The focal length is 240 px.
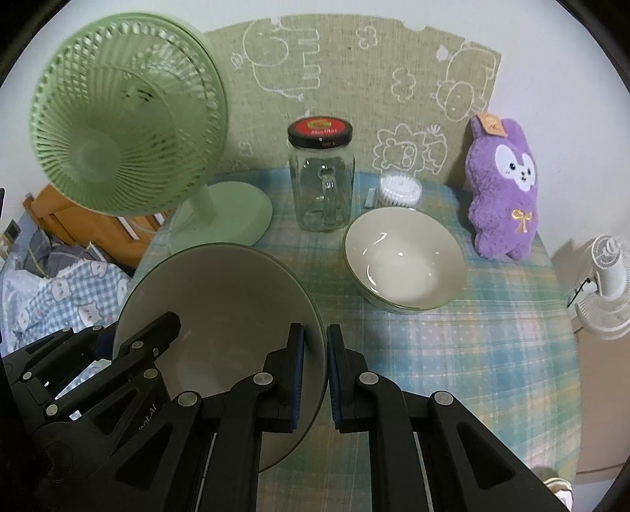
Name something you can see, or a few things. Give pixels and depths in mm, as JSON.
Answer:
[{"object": "plaid tablecloth", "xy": [453, 355], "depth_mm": 220}]

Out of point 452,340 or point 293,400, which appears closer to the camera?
point 293,400

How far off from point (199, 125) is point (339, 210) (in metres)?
0.19

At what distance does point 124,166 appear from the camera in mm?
129

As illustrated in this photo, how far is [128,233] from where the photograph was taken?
1.875 ft

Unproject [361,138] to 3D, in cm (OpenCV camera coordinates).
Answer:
(7.4, -20.4, 33.2)

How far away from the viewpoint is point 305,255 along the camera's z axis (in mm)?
305

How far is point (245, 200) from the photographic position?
0.34 meters

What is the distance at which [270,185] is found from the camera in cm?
38.3

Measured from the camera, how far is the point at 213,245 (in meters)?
0.13

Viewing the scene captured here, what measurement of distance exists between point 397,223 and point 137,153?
0.26 metres

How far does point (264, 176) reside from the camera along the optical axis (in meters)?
0.39

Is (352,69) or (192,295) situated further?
(352,69)

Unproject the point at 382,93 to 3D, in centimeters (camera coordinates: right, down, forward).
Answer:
(9.6, -24.8, 26.5)

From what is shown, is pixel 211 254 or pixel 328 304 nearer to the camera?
pixel 211 254

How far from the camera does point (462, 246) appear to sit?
11.85 inches

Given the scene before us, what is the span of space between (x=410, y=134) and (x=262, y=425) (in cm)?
39.4

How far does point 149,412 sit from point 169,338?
0.07m
